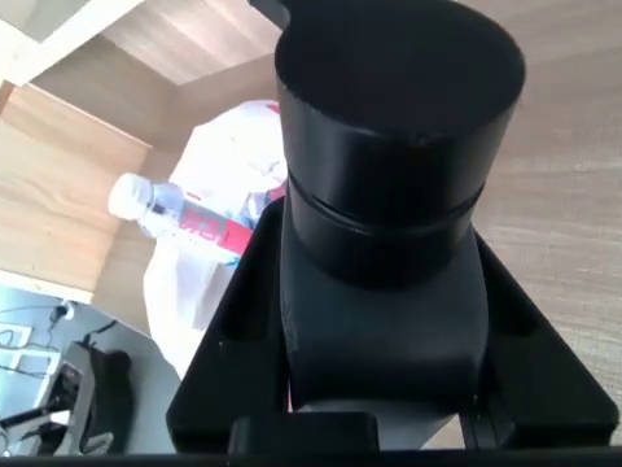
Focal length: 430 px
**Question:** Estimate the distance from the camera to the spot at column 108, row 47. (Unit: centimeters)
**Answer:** Roughly 78.5cm.

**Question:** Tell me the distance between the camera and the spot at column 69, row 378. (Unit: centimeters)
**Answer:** Roughly 184.7cm.

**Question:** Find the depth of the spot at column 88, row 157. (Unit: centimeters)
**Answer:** Roughly 79.3cm.

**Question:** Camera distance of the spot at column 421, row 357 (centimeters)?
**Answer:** Roughly 7.2cm.

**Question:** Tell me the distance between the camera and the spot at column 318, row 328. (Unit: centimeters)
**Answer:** Roughly 7.3cm.

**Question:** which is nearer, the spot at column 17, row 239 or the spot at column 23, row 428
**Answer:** The spot at column 17, row 239.

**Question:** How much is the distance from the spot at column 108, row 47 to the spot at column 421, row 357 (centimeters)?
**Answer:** Roughly 89.4cm.

